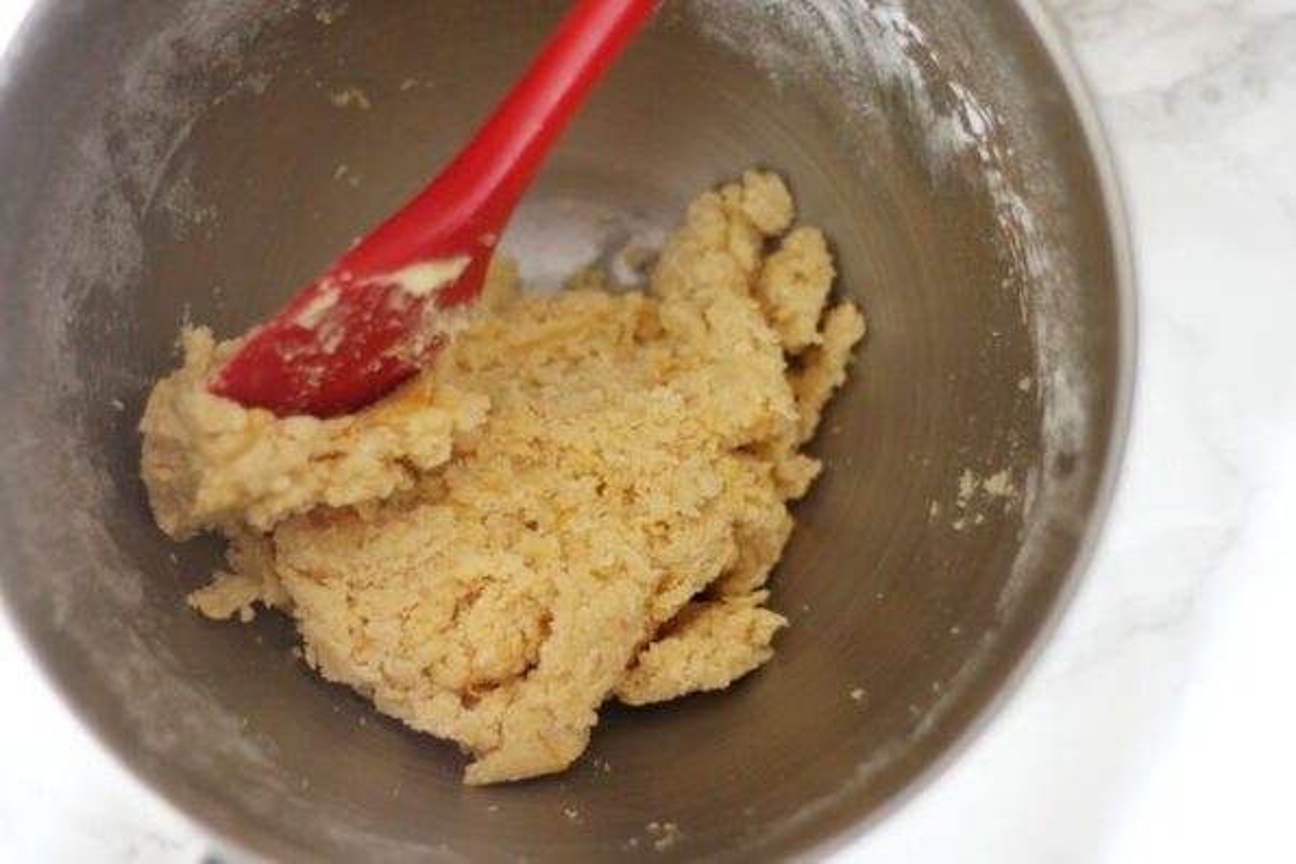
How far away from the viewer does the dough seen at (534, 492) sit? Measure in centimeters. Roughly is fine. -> 37 centimeters
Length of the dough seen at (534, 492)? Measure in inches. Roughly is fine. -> 6 inches
